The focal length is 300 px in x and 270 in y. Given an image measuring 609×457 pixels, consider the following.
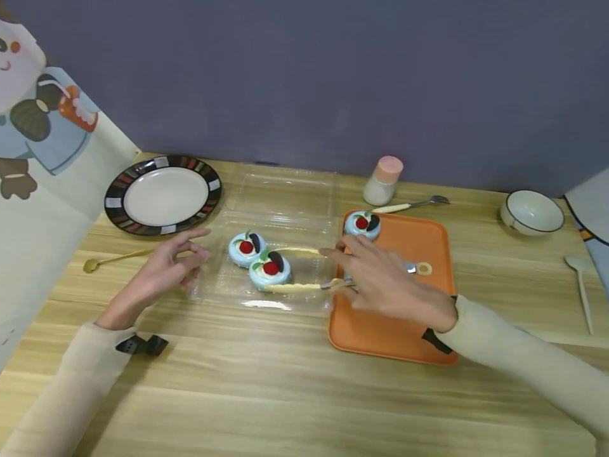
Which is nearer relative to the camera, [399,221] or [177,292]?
[177,292]

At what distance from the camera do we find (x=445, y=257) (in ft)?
1.852

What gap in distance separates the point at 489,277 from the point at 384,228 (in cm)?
22.3

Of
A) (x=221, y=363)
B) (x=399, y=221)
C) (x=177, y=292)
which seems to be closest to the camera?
(x=221, y=363)

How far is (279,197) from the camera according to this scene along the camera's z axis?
0.631 m

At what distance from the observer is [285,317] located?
1.670 feet

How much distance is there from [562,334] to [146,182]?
0.825 metres

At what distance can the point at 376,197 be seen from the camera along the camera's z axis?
616 millimetres

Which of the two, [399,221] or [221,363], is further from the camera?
[399,221]

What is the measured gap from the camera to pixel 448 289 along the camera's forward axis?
0.535 metres

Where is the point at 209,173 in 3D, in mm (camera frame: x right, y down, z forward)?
(-204, -131, 641)

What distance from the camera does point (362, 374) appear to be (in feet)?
1.498

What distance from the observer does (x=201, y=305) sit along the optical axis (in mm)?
510

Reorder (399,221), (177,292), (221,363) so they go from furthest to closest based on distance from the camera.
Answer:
(399,221) → (177,292) → (221,363)

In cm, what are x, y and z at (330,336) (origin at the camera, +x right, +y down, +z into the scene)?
(4.3, 19.8, 48.8)

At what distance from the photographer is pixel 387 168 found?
56.0 centimetres

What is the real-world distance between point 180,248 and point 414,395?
44.0 centimetres

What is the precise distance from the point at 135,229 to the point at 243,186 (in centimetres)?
22.5

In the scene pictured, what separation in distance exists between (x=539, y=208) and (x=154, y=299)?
758mm

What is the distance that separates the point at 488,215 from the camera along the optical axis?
2.125 ft

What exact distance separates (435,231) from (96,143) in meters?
0.693

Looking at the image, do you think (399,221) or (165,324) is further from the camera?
(399,221)

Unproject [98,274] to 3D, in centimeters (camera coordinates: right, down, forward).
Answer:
(-36.2, 9.1, 53.1)
